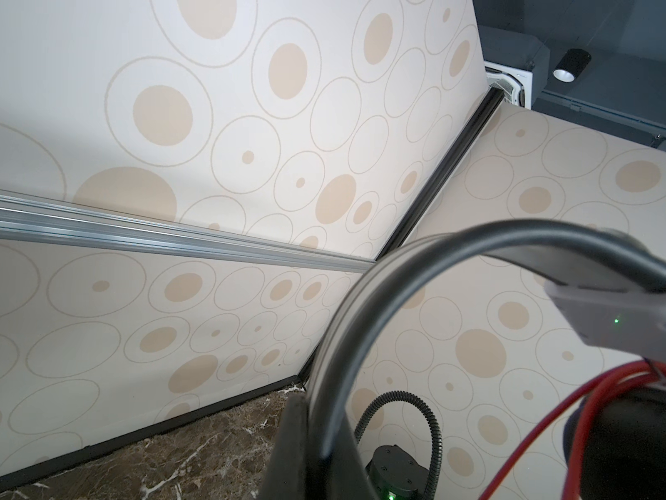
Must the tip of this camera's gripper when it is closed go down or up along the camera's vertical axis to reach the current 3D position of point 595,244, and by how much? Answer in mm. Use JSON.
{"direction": "up", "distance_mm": 52}

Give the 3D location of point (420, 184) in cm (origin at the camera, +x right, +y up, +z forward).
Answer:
(22.8, 16.2, 76.5)

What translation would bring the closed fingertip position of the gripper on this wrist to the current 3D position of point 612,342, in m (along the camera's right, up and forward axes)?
(0.109, 0.020, 0.015)

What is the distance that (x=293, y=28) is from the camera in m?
0.326

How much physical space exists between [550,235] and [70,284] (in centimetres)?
45.0

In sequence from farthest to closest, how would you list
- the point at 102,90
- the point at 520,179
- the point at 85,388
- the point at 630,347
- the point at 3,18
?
the point at 520,179
the point at 85,388
the point at 102,90
the point at 3,18
the point at 630,347

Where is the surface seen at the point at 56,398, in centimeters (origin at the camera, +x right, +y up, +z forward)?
(-41.7, -20.9, 38.9)

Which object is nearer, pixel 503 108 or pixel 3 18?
pixel 3 18

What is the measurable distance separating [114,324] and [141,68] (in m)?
0.329

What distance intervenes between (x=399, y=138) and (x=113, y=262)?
53.8 cm

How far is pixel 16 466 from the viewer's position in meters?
0.394

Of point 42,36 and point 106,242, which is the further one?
point 106,242

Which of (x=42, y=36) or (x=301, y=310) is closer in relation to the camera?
(x=42, y=36)

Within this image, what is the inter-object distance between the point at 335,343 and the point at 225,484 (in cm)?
65.8

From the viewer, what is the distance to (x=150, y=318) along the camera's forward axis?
42.5cm

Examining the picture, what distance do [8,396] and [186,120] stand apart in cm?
41.8

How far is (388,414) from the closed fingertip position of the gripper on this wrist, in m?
0.821

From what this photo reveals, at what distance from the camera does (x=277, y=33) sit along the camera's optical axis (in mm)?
318

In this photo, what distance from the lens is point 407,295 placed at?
0.073 metres

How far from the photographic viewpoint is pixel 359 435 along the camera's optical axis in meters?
0.516

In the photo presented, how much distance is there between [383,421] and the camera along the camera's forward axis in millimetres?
807

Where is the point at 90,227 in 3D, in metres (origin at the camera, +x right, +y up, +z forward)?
(-0.253, 0.022, 0.271)

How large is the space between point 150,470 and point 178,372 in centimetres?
15.6

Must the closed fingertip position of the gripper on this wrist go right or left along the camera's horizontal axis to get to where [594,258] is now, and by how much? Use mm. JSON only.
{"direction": "right", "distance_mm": 83}

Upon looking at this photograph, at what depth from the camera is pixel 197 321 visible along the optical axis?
500 millimetres

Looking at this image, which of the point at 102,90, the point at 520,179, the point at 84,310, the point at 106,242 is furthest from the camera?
the point at 520,179

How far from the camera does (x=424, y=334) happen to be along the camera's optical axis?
2.529ft
